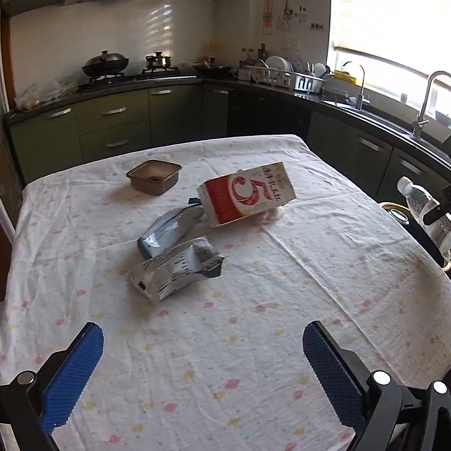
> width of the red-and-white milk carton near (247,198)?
5.5cm
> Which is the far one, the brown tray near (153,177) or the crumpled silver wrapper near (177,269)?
the brown tray
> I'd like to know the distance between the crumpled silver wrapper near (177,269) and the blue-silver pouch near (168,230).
6.4cm
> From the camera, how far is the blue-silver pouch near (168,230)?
26.2cm
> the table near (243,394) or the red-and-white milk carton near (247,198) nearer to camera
the table
